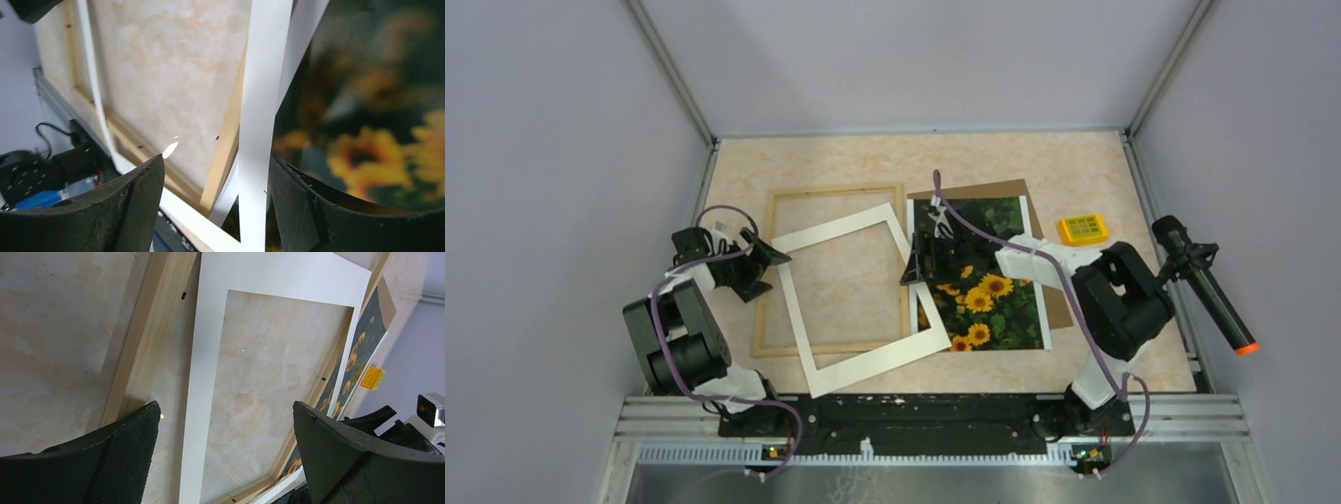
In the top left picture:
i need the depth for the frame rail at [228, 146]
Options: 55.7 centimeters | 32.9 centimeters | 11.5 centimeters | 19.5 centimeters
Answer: 19.5 centimeters
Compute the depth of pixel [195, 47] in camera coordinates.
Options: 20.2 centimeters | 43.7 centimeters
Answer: 20.2 centimeters
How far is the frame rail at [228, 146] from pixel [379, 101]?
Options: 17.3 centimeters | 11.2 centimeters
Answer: 11.2 centimeters
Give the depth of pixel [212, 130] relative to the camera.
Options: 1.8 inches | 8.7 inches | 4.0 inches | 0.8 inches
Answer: 8.7 inches
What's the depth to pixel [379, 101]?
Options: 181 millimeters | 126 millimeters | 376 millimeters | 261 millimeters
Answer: 126 millimeters
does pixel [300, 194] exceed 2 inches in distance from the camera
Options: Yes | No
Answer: Yes
